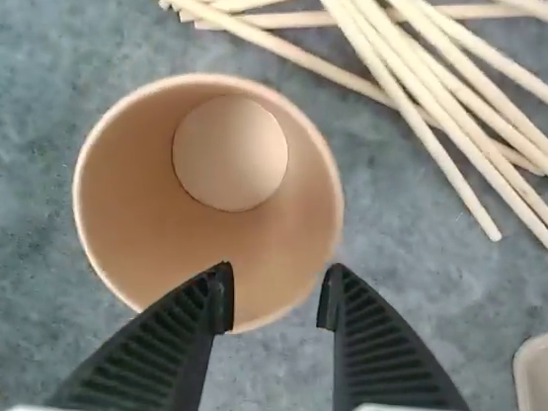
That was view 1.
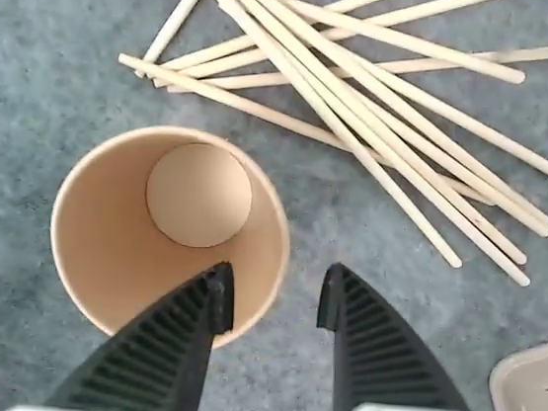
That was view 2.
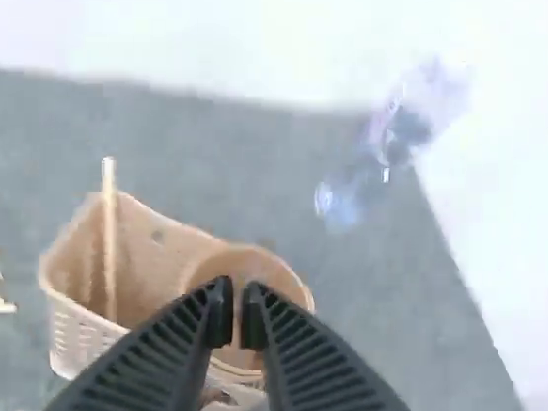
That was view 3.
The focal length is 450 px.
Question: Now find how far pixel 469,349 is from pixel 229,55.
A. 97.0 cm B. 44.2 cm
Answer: B

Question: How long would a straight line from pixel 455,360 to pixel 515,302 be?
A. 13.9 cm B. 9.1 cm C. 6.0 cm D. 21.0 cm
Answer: A

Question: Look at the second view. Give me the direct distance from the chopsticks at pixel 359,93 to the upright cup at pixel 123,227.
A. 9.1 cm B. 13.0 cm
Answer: B

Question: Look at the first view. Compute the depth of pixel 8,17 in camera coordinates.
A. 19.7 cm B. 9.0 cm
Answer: A

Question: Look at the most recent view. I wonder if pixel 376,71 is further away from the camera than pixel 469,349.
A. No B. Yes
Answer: B

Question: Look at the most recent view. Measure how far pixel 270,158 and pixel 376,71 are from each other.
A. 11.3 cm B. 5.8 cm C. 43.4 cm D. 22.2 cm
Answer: D

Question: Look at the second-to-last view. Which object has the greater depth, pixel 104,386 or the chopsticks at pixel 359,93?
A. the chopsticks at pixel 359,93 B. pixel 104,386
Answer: A

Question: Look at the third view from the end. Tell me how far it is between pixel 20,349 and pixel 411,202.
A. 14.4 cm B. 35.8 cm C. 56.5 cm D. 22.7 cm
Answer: D

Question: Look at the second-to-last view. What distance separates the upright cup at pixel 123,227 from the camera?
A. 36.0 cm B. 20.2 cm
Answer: B

